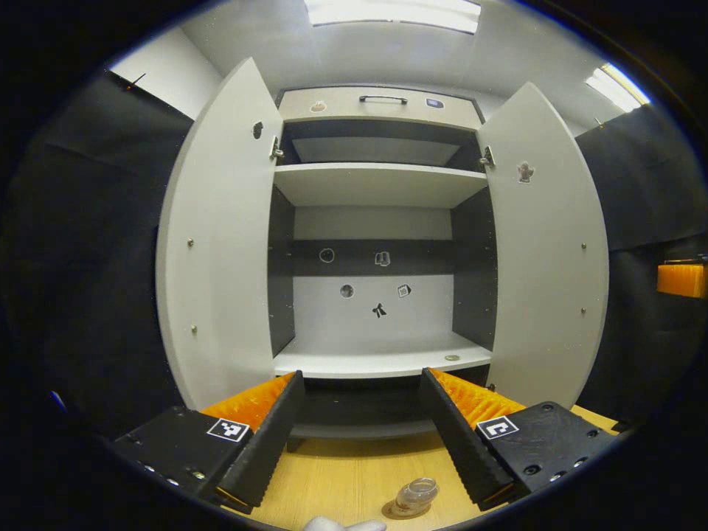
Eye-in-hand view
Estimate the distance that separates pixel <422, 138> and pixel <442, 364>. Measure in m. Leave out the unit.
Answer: 0.606
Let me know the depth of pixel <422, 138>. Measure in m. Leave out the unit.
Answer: 0.506
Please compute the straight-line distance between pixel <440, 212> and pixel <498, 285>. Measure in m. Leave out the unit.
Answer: 0.351
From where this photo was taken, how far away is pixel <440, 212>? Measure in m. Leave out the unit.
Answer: 0.682
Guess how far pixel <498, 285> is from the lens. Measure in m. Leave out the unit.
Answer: 0.420
